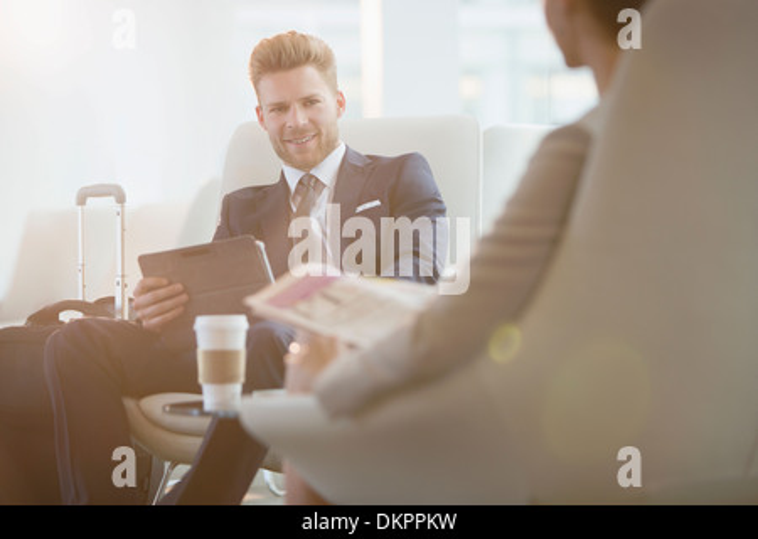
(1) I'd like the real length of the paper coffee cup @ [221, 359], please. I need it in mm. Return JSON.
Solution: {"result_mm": 139}
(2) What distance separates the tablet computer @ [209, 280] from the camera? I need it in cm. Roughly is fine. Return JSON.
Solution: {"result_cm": 249}
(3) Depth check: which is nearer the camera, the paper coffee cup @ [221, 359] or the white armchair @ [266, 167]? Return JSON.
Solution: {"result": "paper coffee cup"}
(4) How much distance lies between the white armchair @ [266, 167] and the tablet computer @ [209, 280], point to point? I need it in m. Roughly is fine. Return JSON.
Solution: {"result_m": 0.70}
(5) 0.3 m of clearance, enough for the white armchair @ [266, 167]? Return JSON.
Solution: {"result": false}
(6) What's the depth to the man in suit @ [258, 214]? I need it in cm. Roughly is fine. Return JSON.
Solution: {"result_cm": 294}
